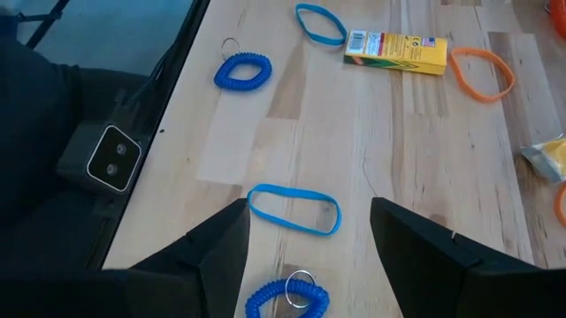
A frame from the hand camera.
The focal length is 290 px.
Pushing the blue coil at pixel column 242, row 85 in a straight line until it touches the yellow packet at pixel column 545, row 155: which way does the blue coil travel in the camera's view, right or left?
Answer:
right
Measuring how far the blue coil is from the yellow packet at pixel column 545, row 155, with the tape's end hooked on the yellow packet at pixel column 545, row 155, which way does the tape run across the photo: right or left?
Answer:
left
